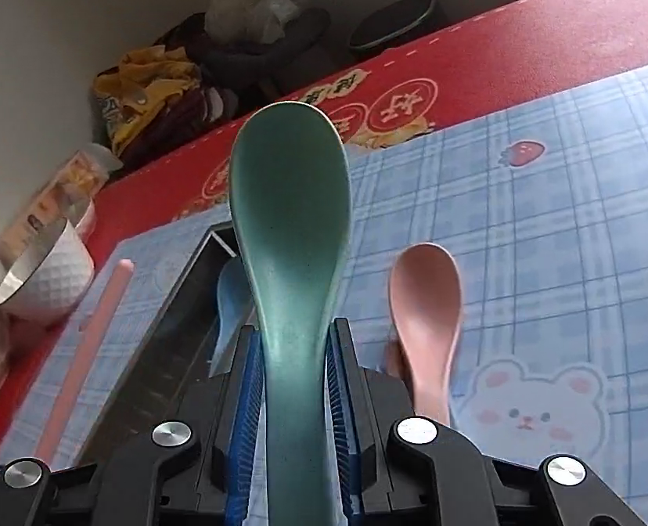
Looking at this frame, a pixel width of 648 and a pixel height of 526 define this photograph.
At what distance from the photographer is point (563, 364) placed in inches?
7.17

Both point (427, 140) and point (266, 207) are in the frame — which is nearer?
point (266, 207)

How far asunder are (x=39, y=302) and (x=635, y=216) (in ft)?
1.873

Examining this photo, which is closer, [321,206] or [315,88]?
[321,206]

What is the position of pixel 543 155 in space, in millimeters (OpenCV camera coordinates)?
(134, -63, 268)

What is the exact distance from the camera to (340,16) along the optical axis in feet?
3.793

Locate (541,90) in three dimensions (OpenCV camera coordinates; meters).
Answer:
(0.160, -0.121, 0.309)

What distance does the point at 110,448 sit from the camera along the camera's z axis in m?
0.266

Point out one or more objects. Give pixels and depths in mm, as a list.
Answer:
- pink spoon (426, 309): 229 mm
- green spoon (293, 239): 135 mm

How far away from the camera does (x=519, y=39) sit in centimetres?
37.2

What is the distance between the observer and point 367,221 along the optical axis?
0.325m

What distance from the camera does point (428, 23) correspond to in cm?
95.1

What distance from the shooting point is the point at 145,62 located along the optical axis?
999mm

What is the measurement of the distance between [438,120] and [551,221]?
159 mm

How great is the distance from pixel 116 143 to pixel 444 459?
3.127ft

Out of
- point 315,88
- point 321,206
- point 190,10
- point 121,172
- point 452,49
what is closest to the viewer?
point 321,206

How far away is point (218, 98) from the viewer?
95.3cm

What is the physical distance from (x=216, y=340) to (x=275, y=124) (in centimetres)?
22.1
